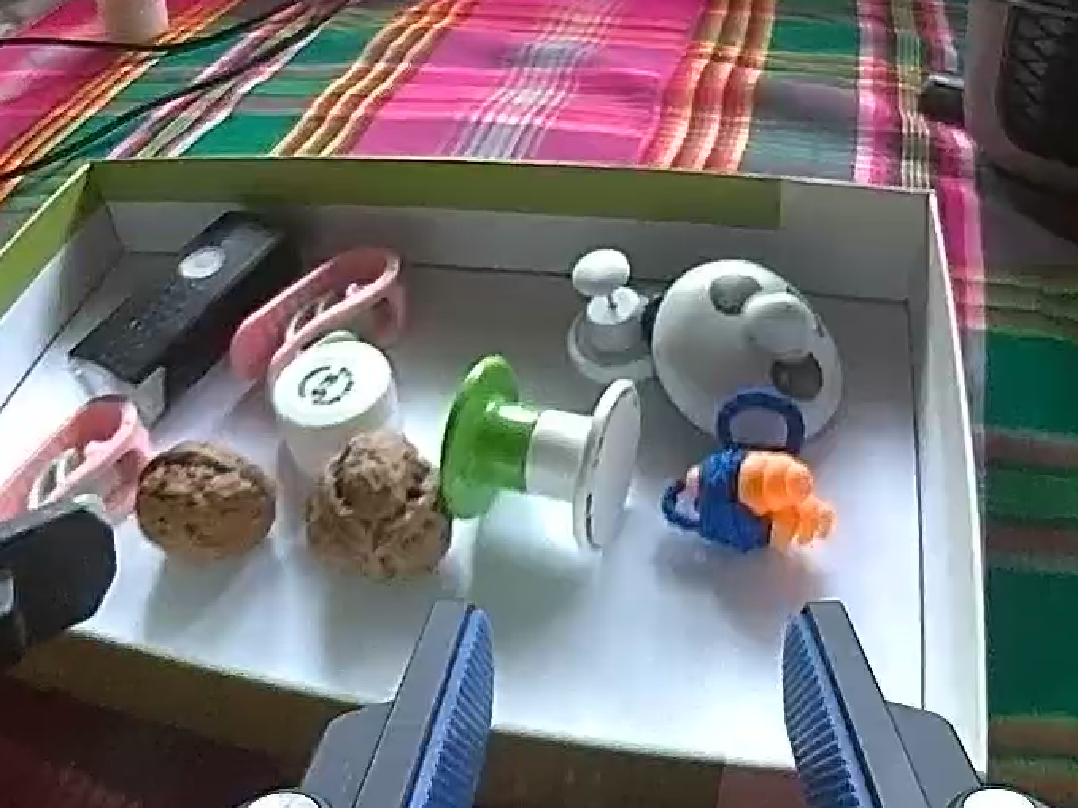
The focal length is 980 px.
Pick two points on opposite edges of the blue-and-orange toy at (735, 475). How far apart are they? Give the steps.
True size ≈ 2.8 cm
Edges: (716, 418), (761, 548)
Apparent size = √((761 − 716)² + (548 − 418)²) = 138 px
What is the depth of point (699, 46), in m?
0.361
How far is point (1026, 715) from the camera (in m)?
0.163
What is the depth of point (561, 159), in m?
0.302
